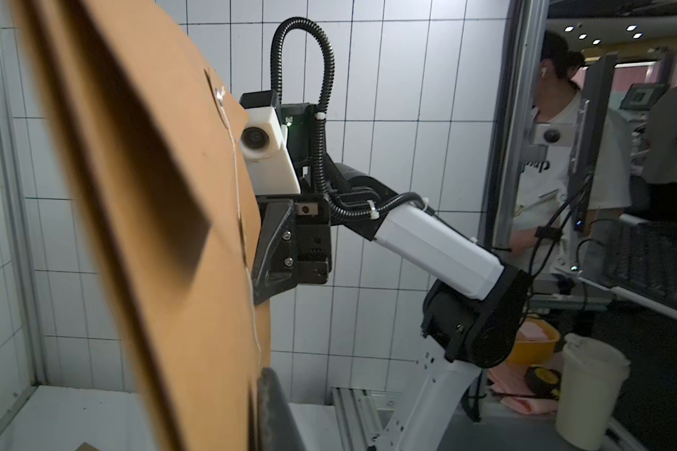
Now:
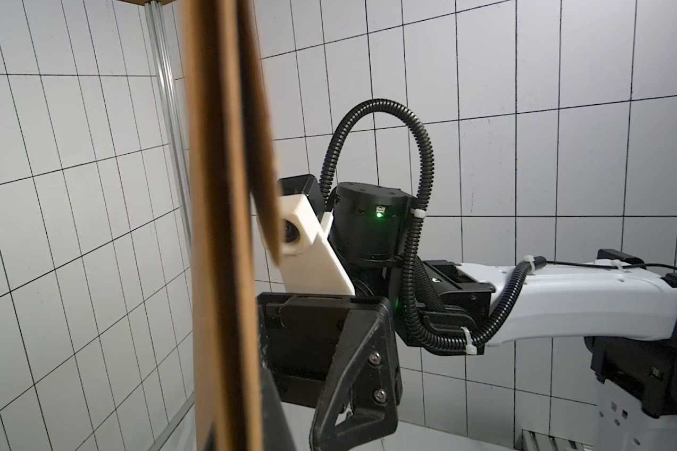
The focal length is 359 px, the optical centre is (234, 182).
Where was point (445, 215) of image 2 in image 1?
hidden
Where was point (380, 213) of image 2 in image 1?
moved
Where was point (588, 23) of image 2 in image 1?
[397, 54]
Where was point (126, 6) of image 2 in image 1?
out of view
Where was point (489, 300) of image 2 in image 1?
moved
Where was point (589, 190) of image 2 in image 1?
hidden
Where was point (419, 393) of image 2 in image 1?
hidden
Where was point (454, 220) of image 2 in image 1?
hidden
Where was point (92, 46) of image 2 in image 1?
out of view
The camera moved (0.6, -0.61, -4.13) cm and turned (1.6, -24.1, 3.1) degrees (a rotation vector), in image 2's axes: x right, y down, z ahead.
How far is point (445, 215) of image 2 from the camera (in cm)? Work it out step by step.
Match in image 1: hidden, so can't triangulate
Depth by eye ≈ 66.8 cm
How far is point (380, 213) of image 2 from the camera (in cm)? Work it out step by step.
Match in image 1: it moved, so can't triangulate
Depth by eye ≈ 28.8 cm
